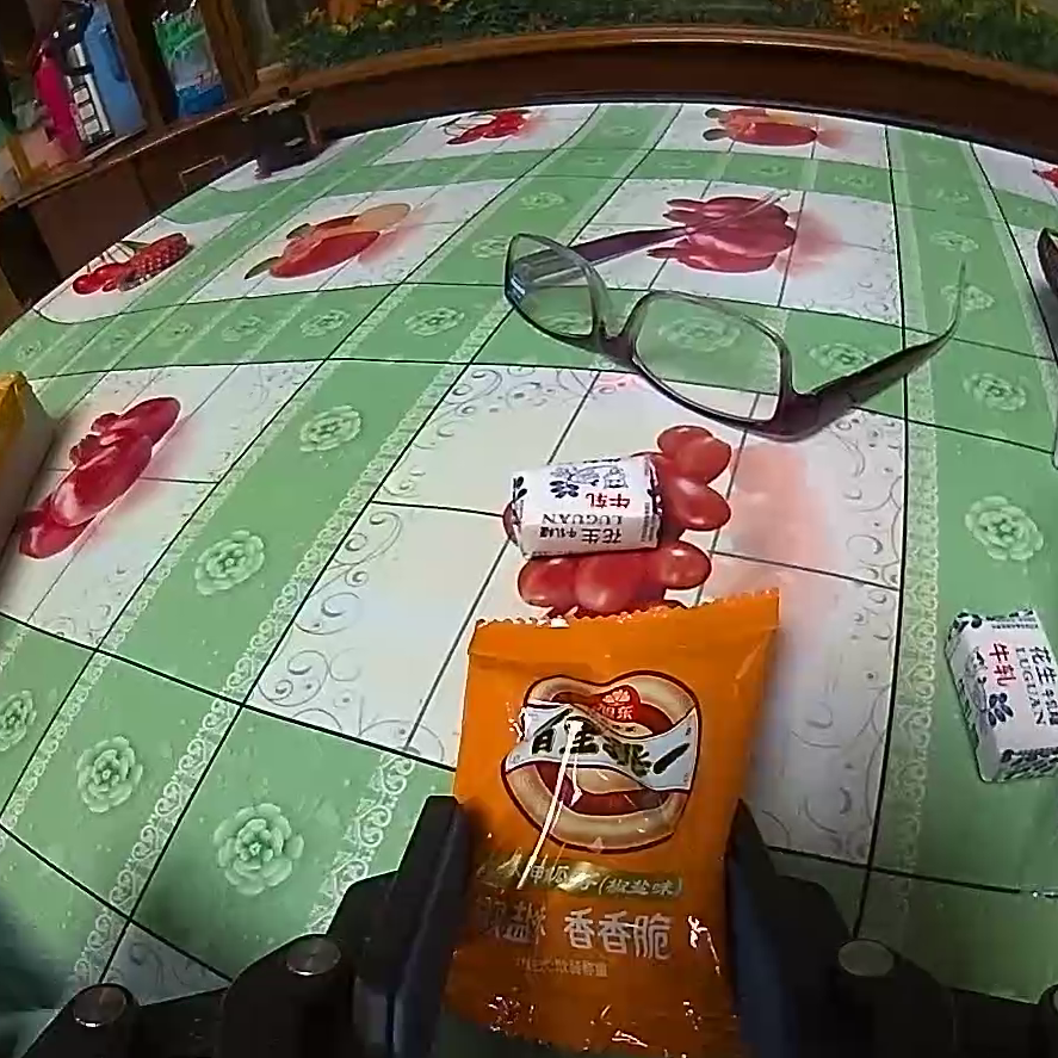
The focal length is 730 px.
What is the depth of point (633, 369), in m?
0.222
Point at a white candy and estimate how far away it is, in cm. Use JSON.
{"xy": [1018, 709], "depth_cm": 12.4}
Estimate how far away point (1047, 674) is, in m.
0.127
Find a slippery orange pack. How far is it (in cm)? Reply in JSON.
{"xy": [606, 736], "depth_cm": 12.8}
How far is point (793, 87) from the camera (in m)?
0.852
